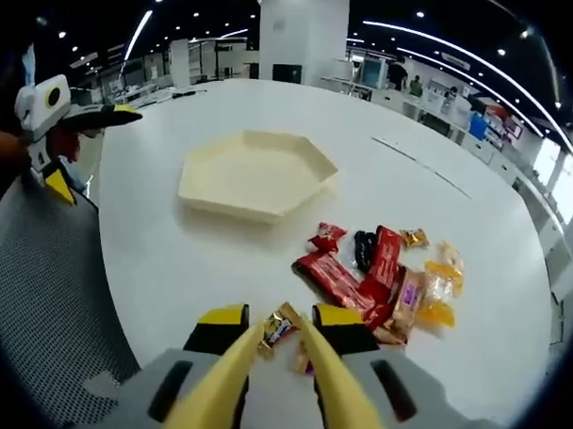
**Question:** Can you tell if the shiny wrapper located at (277, 327) is closer to the camera than the small red candy located at (328, 239)? True or false?
**Answer:** true

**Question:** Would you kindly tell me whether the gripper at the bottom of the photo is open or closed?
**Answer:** The gripper appears to be partly open, with a gap between its two fingertips.

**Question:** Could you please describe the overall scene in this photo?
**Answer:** A gripper with yellow and black parts reaches over a white table where a group of wrapped, snack-like items lies near a cream-coloured tray. Another robotic gripper is visible at the left. Behind the table is a large indoor room with bright strip lights on a dark ceiling.

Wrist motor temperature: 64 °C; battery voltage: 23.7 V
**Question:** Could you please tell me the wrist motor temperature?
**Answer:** The wrist motor temperature is 64 °C.

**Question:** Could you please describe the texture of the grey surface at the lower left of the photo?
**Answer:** It has a fine, mesh-like texture of small dots.

